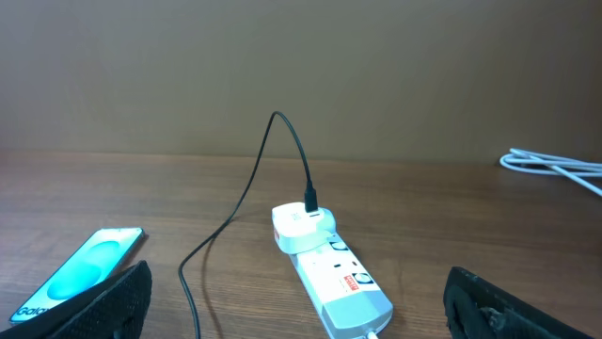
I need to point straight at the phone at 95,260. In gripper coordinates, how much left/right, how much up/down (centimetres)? left 24.6 cm; down 18.1 cm
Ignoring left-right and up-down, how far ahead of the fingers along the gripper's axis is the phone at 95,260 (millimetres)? roughly 213 mm
